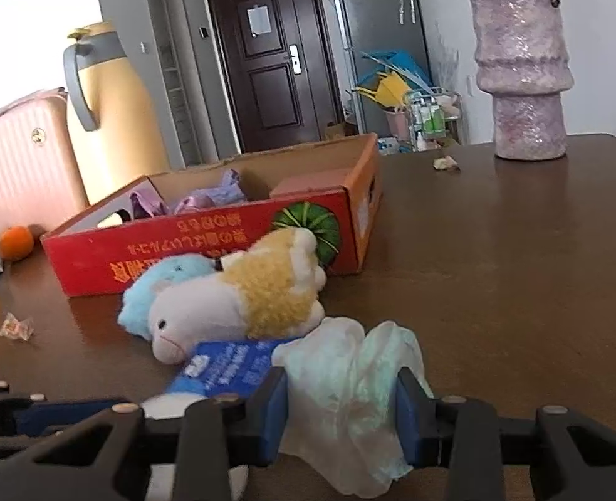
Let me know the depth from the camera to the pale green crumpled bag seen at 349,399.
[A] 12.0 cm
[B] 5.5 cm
A
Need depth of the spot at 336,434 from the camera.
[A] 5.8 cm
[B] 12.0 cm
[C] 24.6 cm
B
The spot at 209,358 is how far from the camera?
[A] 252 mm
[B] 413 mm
A
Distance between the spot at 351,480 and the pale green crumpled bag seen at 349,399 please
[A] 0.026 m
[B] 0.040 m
A
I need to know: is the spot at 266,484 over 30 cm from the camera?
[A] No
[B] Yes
A
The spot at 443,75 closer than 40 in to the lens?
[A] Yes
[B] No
B
